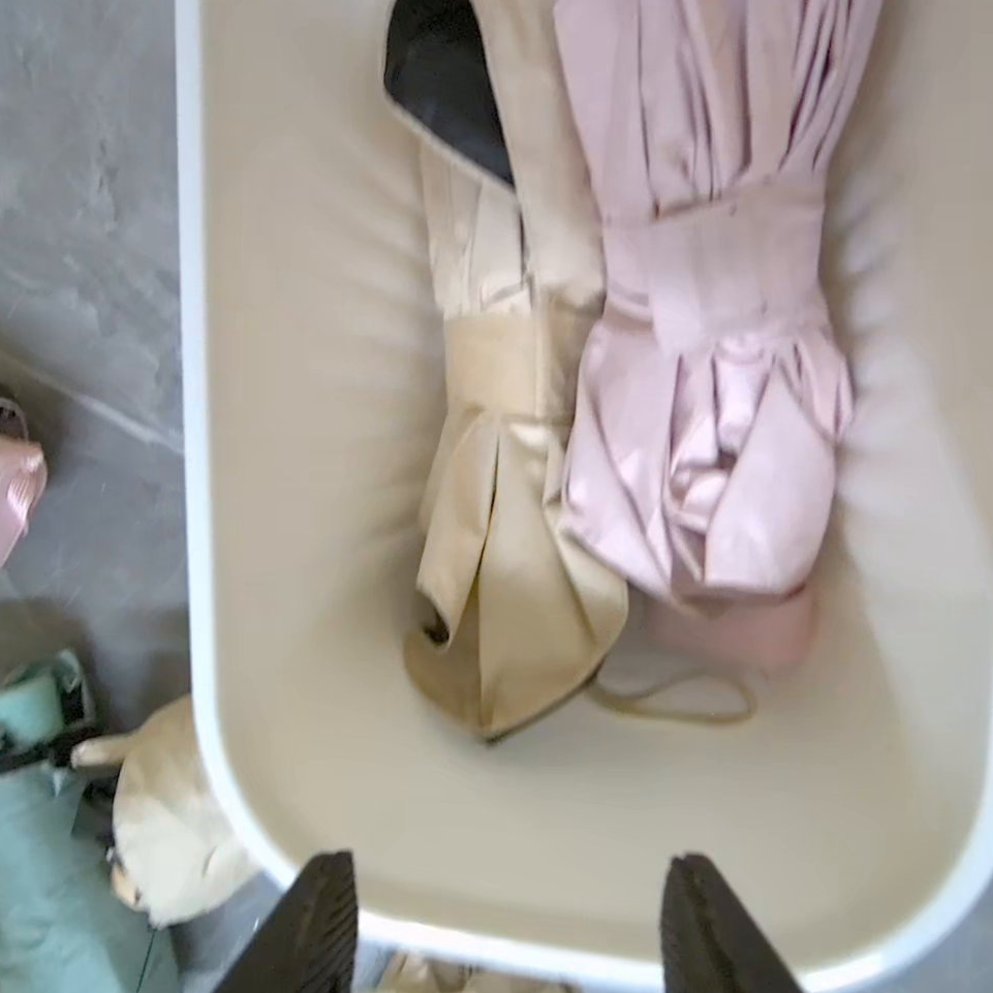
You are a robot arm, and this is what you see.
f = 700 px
After a quarter turn clockwise of the image, which of the beige umbrella at (525, 602) or the pink umbrella at (718, 12) lies closer to the right edge? Return JSON.
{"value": "the pink umbrella"}

For the pink umbrella at (718, 12) to switch to the other side of the gripper, must it move left or right in the camera's view? Return JSON.
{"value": "left"}

If a robot told to pick up whichever of the beige umbrella at (525, 602) or the pink umbrella at (718, 12) is on the right grabbed the wrong one, which did it grab? Return JSON.
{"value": "the beige umbrella"}

